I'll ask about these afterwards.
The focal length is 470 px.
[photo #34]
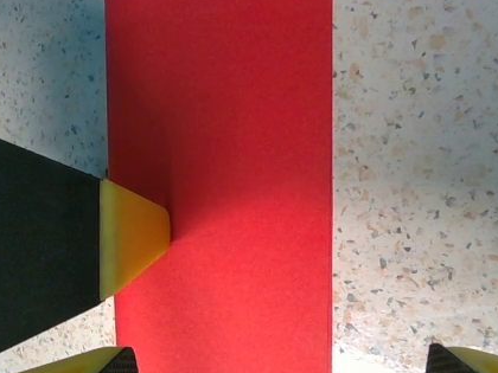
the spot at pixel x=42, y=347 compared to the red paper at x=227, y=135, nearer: The red paper at x=227, y=135
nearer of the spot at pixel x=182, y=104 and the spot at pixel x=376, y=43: The spot at pixel x=376, y=43
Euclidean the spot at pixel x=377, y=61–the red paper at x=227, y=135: 56 mm
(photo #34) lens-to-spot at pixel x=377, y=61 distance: 131 mm
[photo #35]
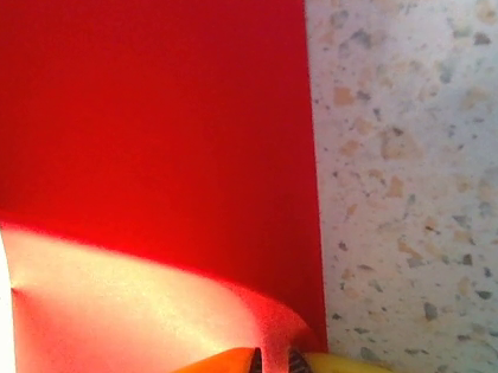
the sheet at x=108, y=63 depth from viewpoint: 77 mm
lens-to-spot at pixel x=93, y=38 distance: 76 mm
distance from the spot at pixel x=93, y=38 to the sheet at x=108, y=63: 4 mm
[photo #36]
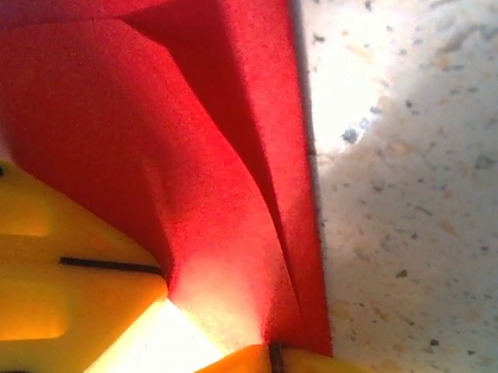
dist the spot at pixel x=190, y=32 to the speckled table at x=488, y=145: 37 mm
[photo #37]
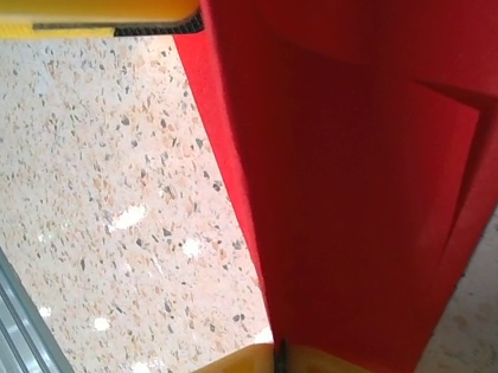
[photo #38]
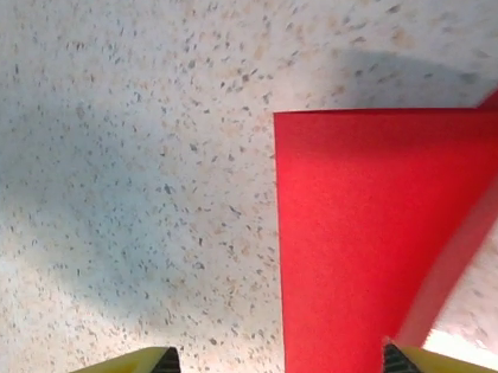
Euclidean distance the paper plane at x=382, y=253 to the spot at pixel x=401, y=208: 17 mm
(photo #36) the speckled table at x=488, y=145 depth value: 48 mm
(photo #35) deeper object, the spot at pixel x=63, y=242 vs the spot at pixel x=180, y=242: The spot at pixel x=63, y=242
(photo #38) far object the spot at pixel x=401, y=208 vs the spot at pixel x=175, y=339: The spot at pixel x=175, y=339
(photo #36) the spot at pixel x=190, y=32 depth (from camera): 58 mm
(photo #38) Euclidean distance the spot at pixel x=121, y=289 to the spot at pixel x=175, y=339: 44 mm
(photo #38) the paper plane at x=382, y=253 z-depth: 155 mm
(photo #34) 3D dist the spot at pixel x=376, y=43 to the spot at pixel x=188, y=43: 68 mm
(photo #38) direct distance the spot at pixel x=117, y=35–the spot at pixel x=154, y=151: 58 mm
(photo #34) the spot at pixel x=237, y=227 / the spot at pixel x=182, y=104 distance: 50 mm
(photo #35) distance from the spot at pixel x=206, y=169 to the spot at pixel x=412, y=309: 40 mm
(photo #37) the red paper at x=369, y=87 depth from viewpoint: 83 mm
